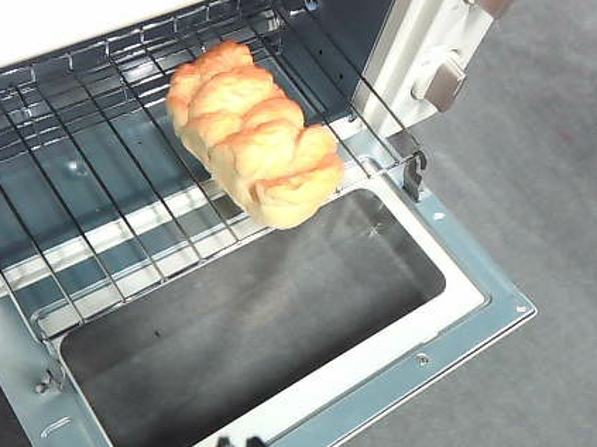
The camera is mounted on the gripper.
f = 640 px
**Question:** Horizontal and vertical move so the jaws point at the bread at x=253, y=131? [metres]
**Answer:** right 0.01 / up 0.04

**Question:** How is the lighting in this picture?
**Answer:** The lighting is bright, with the top of the image washed out to nearly white.

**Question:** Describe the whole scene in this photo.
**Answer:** A small toaster oven stands with its glass door folded down, seen from above. A golden-brown braided loaf of bread sits on the wire rack, which is pulled partly out over the door. A knob is visible on the front of the oven at the right, and a plain grey surface surrounds it.

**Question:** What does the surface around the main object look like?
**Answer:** A plain, dark grey surface

